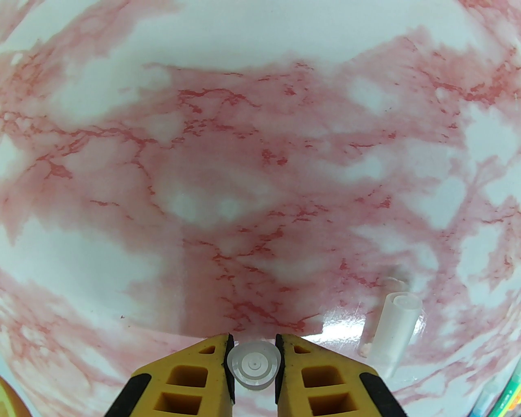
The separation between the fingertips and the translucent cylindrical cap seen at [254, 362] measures 24 millimeters.
